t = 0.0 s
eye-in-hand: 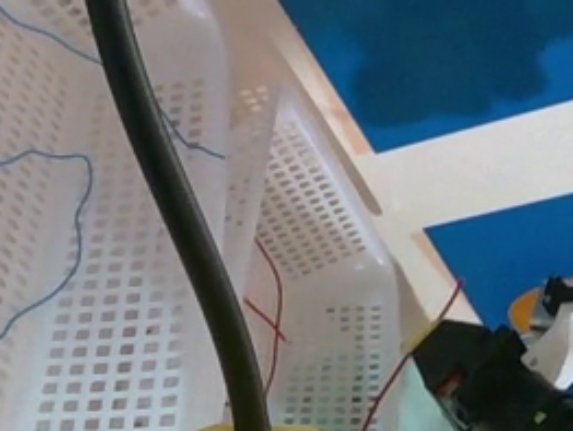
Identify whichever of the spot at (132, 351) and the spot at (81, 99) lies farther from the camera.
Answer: spot at (81, 99)
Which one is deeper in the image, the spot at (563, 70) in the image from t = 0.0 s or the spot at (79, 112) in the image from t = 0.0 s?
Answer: spot at (563, 70) in the image from t = 0.0 s
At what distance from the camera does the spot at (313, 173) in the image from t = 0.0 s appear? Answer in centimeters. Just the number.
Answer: 73.8
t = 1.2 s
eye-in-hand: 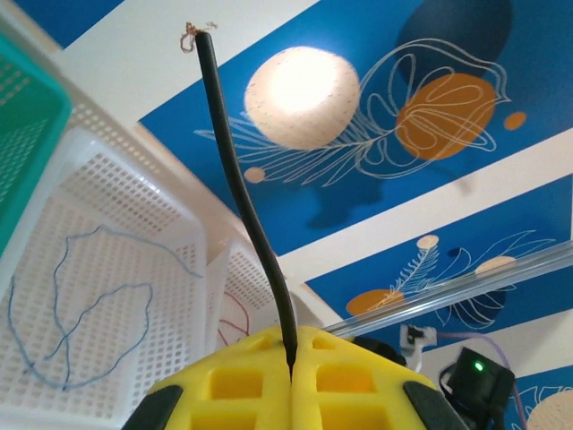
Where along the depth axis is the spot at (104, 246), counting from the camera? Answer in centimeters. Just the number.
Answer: 52.9
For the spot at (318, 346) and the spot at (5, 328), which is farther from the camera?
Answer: spot at (5, 328)
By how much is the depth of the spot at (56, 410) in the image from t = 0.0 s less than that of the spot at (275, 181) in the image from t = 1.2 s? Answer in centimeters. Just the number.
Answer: 18.1
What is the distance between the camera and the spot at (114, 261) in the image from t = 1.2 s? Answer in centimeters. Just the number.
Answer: 53.4
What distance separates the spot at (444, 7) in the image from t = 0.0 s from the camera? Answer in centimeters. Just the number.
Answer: 64.1
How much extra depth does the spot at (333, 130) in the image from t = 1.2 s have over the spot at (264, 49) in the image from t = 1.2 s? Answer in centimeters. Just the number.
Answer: 10.1
